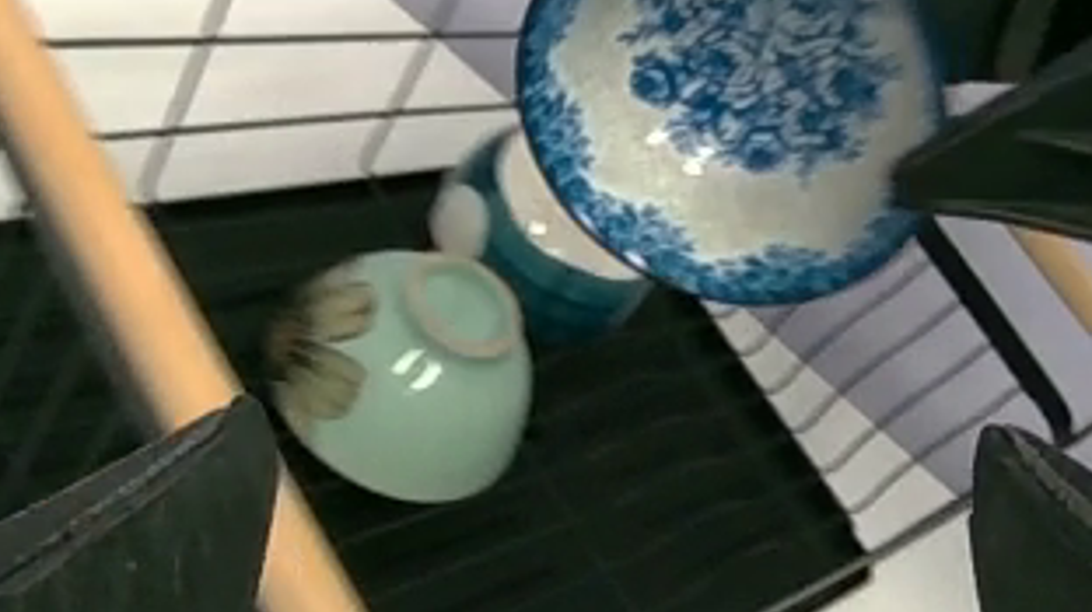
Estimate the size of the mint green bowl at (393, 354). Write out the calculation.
Physical size ≈ 10.6 cm
Opposite edges: (271, 377), (530, 377)
Size in the image = 530 - 271 = 259 px
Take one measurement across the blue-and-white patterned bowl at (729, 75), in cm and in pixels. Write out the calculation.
Physical size ≈ 10.1 cm
Opposite edges: (522, 29), (900, 155)
Size in the image = sqrt((900 - 522)^2 + (155 - 29)^2) = 398 px
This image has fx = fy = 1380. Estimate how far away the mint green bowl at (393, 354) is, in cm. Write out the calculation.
Depth = focal length * physical size / size in the image = 1380 * 10.6 / 259 = 56.5 cm
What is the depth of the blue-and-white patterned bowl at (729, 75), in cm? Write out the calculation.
Depth = focal length * physical size / size in the image = 1380 * 10.1 / 398 = 35.0 cm
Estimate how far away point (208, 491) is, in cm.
13.0
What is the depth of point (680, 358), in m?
0.741
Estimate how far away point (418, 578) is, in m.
0.574
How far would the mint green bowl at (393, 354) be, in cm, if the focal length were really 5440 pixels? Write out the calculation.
Depth = focal length * physical size / size in the image = 5440 * 10.6 / 259 = 222.6 cm
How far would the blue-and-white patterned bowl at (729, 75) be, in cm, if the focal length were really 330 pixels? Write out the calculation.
Depth = focal length * physical size / size in the image = 330 * 10.1 / 398 = 8.4 cm
